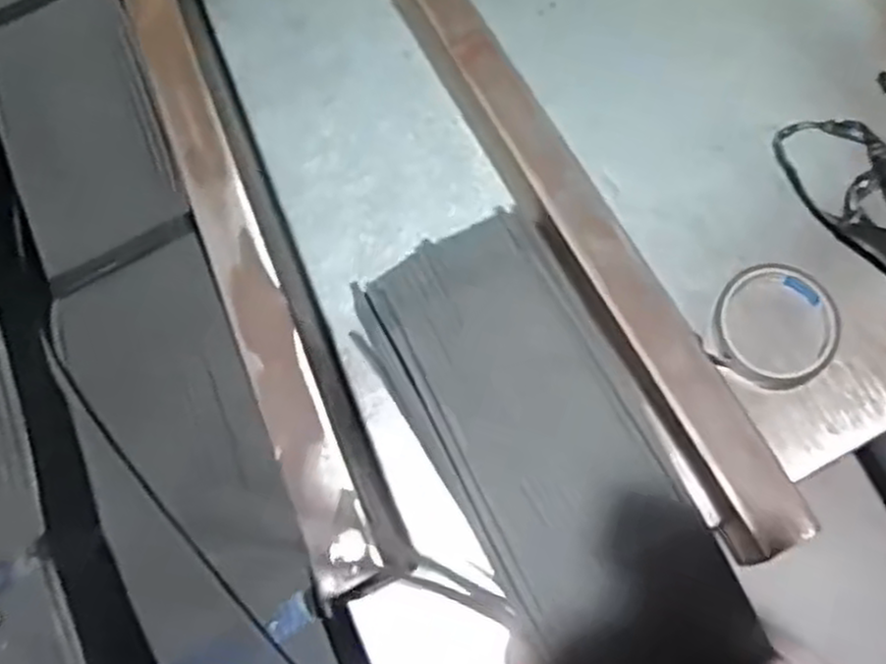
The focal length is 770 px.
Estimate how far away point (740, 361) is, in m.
0.555
